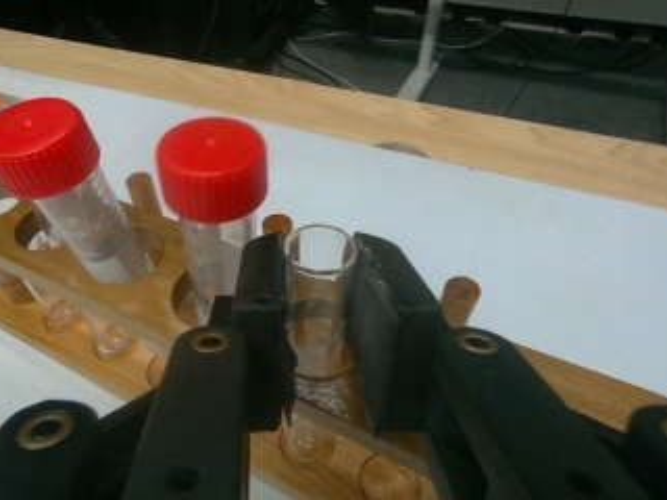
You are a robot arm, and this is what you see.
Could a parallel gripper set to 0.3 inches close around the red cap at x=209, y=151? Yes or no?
no
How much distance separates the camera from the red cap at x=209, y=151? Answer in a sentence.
The red cap at x=209, y=151 has a depth from the camera of 3.2 inches.
